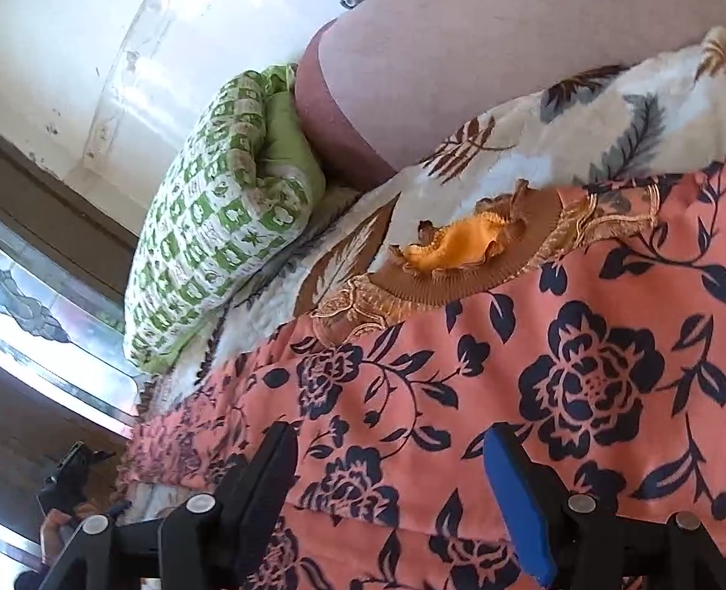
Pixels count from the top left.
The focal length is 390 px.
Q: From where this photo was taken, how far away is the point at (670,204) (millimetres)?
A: 167 millimetres.
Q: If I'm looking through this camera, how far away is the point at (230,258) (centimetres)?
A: 49.0 centimetres.
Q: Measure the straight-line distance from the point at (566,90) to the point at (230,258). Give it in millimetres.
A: 446 millimetres.
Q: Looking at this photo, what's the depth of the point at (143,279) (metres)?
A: 0.574 metres.
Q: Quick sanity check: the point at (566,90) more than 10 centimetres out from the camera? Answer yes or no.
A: Yes.
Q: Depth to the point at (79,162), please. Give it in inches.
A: 38.7 inches.
